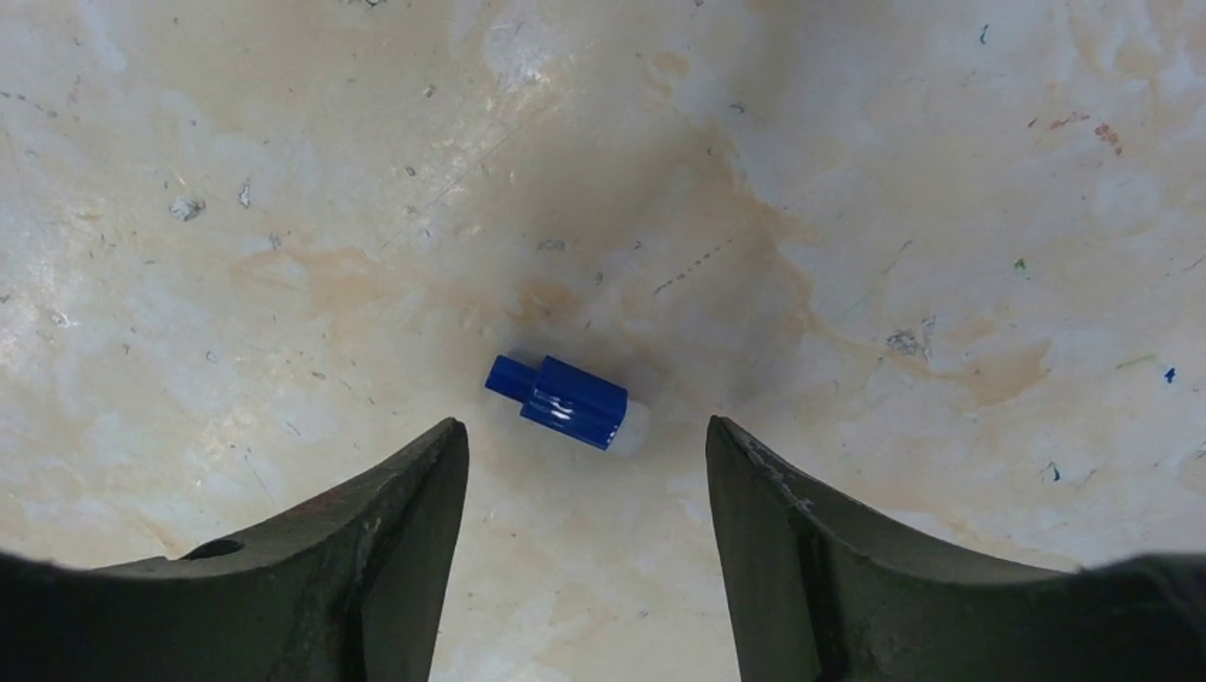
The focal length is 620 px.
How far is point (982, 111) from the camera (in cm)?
12.3
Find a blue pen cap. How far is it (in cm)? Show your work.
Pixel: (575, 404)
Opposite edges: (492, 367), (621, 423)
Size in pixels = sqrt((621 - 492)**2 + (423 - 367)**2) = 141 px
Actual size ~ 3.4 cm
Distance = focal length * actual size / size in pixels = 620 * 3.4 / 141 = 15.0 cm
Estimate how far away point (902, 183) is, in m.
0.130
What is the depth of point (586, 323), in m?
0.148
